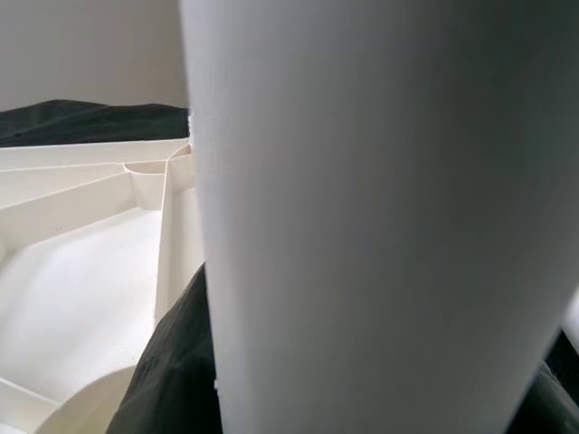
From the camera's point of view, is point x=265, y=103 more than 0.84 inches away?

yes

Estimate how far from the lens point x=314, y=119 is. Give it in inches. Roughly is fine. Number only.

2

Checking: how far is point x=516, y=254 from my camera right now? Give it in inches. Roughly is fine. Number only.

2

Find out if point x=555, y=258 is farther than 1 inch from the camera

yes

